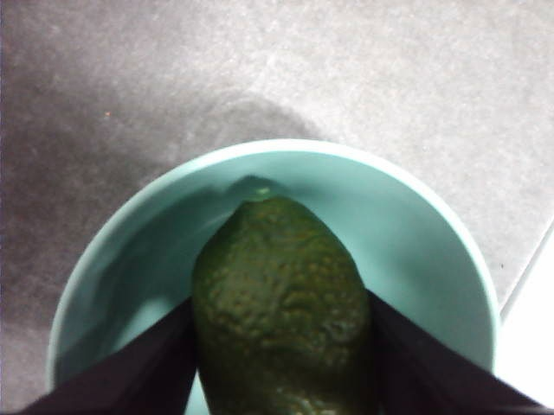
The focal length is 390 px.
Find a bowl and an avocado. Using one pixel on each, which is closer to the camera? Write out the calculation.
Bowl: at (418, 258), depth ≈ 13.0 cm
Avocado: at (281, 306), depth ≈ 8.8 cm
Depths: 8.8 < 13.0
Answer: avocado
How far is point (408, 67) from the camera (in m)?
0.167
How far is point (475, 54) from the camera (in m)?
0.171
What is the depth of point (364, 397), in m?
0.094
